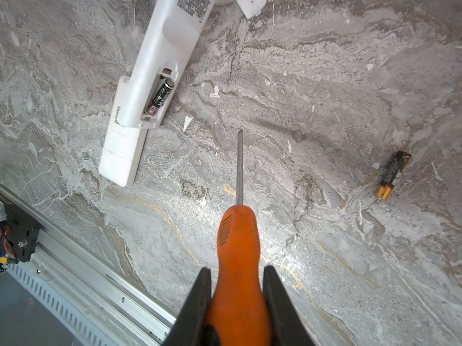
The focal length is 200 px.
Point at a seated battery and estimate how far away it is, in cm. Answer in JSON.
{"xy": [161, 95], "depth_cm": 22.6}
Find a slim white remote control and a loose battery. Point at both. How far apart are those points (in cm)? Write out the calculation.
Slim white remote control: pixel (162, 51), depth ≈ 19.3 cm
Loose battery: pixel (392, 174), depth ≈ 17.4 cm
Offset across the image ≈ 23.6 cm
Depth offset = 19.3 - 17.4 = 1.9 cm
Total distance = sqrt(offset across the image^2 + depth offset^2) = sqrt(23.6^2 + 1.9^2) = 23.7 cm
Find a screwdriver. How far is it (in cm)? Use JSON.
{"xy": [238, 236], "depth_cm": 9.4}
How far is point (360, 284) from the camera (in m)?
0.193
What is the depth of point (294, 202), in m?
0.210
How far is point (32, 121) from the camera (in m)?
0.335
